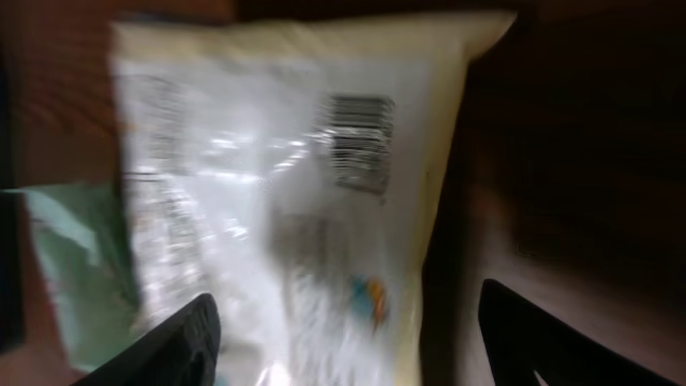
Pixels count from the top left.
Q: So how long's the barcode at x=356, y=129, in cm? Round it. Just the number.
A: 2
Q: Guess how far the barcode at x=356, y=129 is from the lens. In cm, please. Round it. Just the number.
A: 8
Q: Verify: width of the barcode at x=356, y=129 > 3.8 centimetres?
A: Nope.
